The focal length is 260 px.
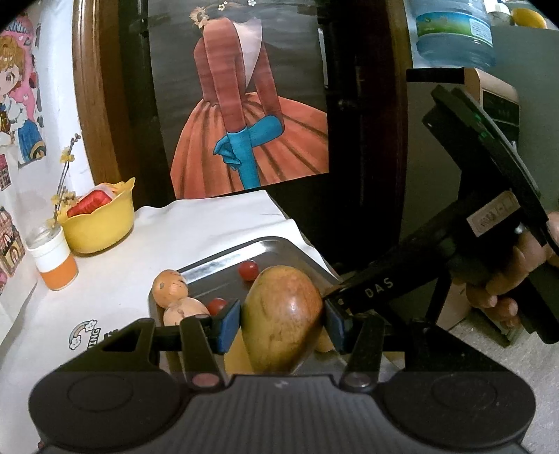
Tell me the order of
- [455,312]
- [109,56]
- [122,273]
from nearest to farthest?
[122,273] < [109,56] < [455,312]

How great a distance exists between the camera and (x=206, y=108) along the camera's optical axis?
0.740 meters

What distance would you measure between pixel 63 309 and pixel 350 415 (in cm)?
44.3

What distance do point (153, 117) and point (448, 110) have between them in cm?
84.3

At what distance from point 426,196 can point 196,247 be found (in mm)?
672

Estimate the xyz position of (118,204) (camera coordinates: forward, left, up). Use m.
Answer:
(0.419, 0.310, 0.073)

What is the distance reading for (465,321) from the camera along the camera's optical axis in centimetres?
89.7

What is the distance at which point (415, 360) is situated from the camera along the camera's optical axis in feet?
0.205

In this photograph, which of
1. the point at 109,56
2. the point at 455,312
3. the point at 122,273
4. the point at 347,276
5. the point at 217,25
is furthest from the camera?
the point at 347,276

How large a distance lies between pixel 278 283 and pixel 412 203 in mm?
787

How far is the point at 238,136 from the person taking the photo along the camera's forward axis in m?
0.827

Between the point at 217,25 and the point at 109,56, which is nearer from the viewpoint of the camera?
the point at 109,56

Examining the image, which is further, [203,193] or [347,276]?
[347,276]

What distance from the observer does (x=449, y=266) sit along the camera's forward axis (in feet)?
0.366

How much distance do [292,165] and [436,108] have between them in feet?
2.866

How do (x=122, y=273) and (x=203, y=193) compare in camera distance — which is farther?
(x=203, y=193)

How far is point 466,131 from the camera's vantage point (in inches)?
3.67

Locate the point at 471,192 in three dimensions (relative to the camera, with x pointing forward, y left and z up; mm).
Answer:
(110, -102, 27)

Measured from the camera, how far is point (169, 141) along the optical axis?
748mm

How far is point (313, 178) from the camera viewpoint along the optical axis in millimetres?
1007

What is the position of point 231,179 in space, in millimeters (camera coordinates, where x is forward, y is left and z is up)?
(890, 180, 223)

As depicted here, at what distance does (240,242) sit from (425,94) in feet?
2.152

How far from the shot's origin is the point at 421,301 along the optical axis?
2.771 ft
